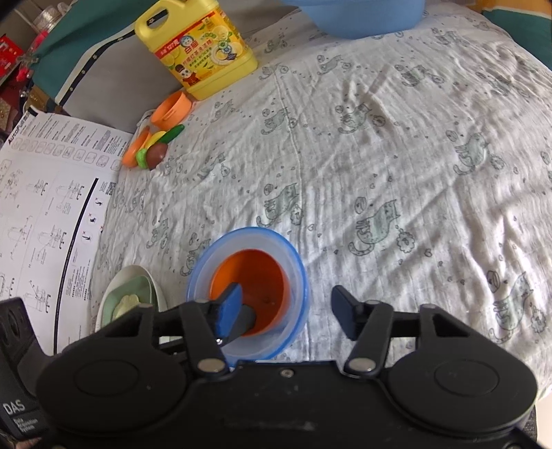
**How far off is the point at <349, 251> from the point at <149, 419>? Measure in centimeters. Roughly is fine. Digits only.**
18

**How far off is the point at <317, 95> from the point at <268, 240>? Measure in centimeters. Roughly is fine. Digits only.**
23

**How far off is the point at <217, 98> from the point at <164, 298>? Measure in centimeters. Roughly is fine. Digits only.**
34

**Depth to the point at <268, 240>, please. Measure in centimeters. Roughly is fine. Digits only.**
16

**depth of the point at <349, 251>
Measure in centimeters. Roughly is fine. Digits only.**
19

